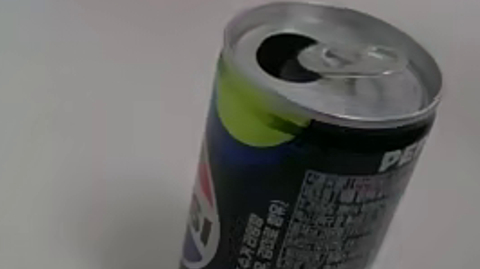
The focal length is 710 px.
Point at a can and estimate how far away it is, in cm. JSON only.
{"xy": [300, 222], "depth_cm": 16.2}
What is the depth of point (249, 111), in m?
0.156
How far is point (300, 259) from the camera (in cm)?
16.8
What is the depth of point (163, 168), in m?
0.280
